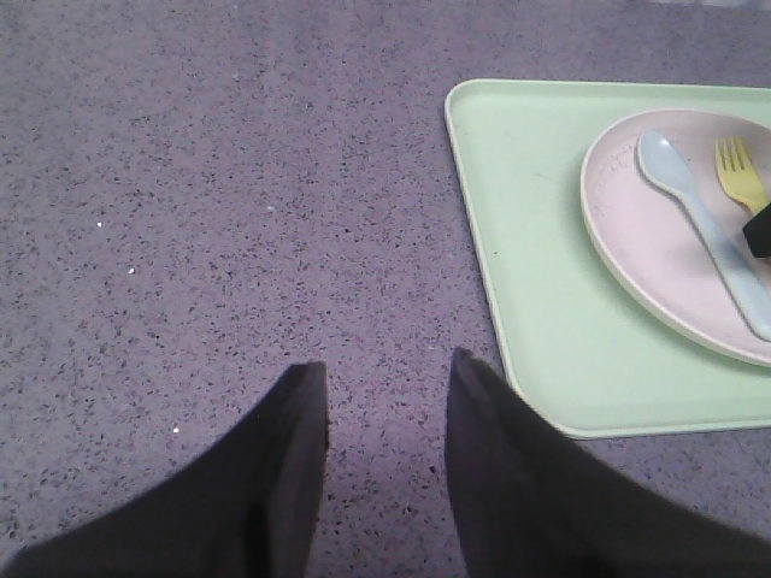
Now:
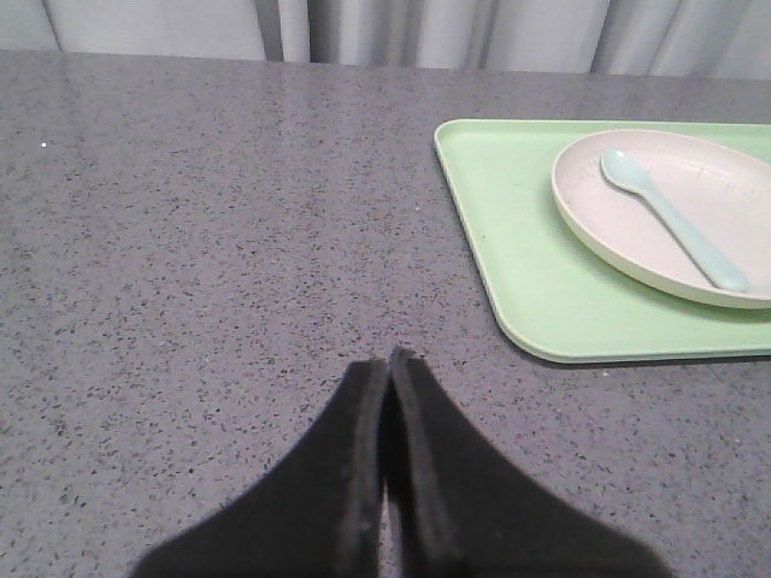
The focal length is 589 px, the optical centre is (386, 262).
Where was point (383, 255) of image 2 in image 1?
[380, 278]
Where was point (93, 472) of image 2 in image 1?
out of view
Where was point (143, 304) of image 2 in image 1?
[102, 350]
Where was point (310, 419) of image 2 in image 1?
hidden
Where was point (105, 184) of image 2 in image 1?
[52, 170]
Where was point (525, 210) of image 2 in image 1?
[545, 212]
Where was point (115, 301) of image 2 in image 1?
[68, 347]
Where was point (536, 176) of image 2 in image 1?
[561, 162]
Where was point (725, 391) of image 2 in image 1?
[748, 468]
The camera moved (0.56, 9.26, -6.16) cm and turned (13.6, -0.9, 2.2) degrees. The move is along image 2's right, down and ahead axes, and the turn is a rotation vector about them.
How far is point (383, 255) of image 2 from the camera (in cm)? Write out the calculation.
Same point in image 1: (380, 278)
Lens distortion: small
With the camera's turn undone = (380, 278) rotated by (-13.6, 0.9, -2.2) degrees = (393, 422)
Disparity in y = 422 - 255 = 167 px
Pixels from centre = 422 - 262 = 160 px
Depth = (focal length * move down - pixels from centre * move ahead) / disparity = (589 * 9.26 - 160 * (-6.16)) / 167 = (5454.14 - (-985.6)) / 167 = 6439.74 / 167 = 38.6 cm
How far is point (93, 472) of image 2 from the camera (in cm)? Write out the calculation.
Same point in image 1: out of view, so can't triangulate
Depth by eye ~ 26.0 cm
